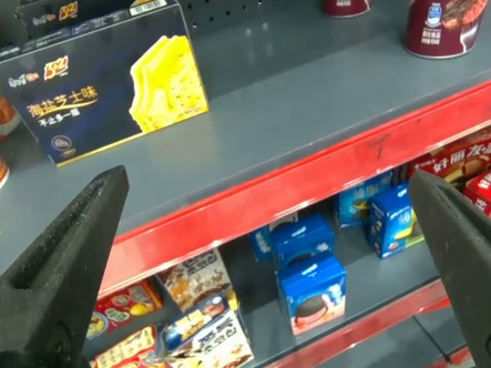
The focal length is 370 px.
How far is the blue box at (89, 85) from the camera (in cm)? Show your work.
Actual span: about 15.5 cm
Edge pixels: (19, 111), (192, 48)
Apparent span = sqrt((192 - 19)^2 + (111 - 48)^2) = 184 px
Distance = focal length * actual span / apparent span = 370 * 15.5 / 184 = 31.2 cm
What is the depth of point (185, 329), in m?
0.49
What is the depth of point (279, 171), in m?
0.30
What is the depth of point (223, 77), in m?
0.41
